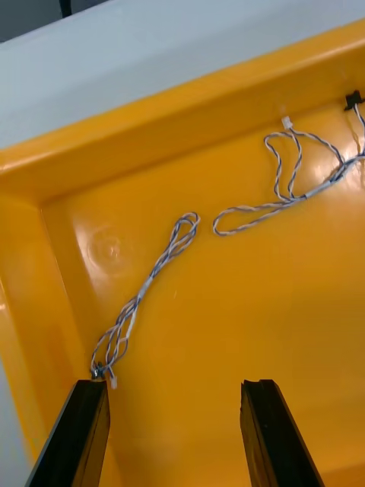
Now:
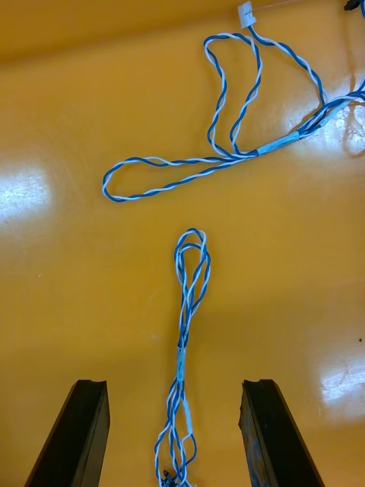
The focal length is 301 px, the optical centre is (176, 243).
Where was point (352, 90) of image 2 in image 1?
[359, 152]
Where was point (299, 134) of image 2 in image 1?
[330, 182]
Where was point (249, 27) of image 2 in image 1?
[289, 128]
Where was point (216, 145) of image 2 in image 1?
[280, 195]
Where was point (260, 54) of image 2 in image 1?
[299, 141]
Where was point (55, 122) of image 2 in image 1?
[182, 193]
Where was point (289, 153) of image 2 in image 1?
[325, 194]
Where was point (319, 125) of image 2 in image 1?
[342, 175]
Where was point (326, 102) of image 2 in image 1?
[344, 161]
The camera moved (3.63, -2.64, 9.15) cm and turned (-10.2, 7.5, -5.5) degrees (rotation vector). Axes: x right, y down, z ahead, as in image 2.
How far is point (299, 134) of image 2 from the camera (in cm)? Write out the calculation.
Same point in image 1: (330, 182)
Lens distortion: small
With the camera's turn undone = (330, 182) rotated by (10.2, -7.5, 5.5) degrees = (297, 142)
Shift in y = 142 - 134 = 8 px, too small to triangulate
Depth: about 13.8 cm
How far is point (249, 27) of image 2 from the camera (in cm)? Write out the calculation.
Same point in image 1: (289, 128)
Lens distortion: small
With the camera's turn undone = (289, 128) rotated by (10.2, -7.5, 5.5) degrees = (267, 79)
Shift in y = 79 - 27 = 52 px
Pixels from centre = 79 - 243 = -164 px
Depth = (focal length * move down - pixels from centre * move ahead) / shift = (301 * (-2.64) - (-164) * 9.15) / 52 = (-794.64 - (-1500.6)) / 52 = 705.96 / 52 = 13.6 cm
